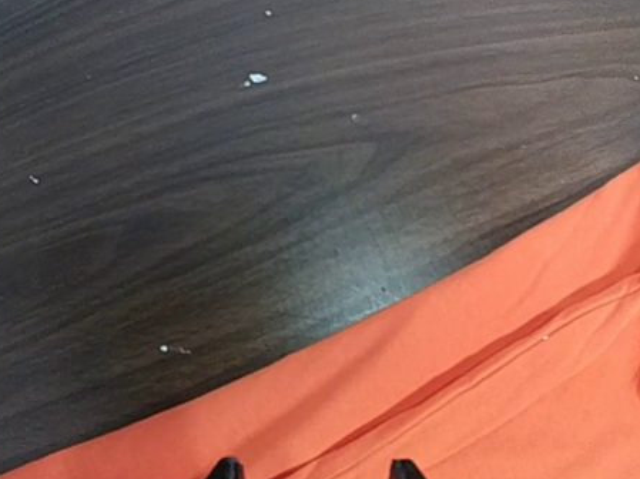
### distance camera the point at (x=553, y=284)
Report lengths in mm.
218

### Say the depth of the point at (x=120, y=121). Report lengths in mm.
227

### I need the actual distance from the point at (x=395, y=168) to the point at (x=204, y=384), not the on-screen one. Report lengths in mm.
134

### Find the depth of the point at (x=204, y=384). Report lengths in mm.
195

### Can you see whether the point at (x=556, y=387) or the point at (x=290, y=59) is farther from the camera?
point at (x=290, y=59)

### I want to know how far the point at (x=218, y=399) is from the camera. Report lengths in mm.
190

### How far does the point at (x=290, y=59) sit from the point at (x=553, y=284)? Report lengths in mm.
180

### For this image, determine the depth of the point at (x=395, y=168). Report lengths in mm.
231

